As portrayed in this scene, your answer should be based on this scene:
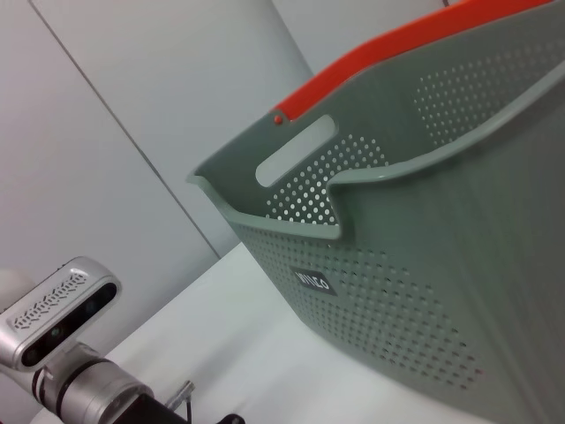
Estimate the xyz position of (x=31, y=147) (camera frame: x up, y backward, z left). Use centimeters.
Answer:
(9.6, -77.2, 36.7)

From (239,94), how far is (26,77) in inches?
12.75

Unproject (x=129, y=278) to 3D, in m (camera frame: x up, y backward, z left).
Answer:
(-0.102, -0.851, 0.251)

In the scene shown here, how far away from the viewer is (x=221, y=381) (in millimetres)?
561

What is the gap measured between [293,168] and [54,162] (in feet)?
1.35

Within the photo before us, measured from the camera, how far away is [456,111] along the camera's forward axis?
0.52 meters

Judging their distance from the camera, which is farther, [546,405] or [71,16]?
[71,16]

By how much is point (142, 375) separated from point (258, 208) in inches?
11.25

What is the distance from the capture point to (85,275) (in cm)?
40.9

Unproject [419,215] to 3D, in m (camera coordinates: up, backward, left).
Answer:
(-0.001, -0.239, -0.059)

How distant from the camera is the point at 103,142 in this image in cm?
81.8

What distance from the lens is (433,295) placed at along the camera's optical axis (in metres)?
0.28

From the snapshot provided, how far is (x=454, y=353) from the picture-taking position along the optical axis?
0.986 ft

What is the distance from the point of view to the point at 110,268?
836 millimetres

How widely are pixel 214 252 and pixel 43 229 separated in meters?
0.27

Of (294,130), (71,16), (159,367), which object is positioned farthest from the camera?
(71,16)

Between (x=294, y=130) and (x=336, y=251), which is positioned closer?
(x=336, y=251)

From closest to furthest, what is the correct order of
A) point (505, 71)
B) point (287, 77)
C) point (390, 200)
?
point (390, 200) < point (505, 71) < point (287, 77)

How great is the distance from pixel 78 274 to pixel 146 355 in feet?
1.13

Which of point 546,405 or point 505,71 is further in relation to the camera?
point 505,71

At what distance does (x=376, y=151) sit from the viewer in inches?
23.43

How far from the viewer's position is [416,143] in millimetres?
585

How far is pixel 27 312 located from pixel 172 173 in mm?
503
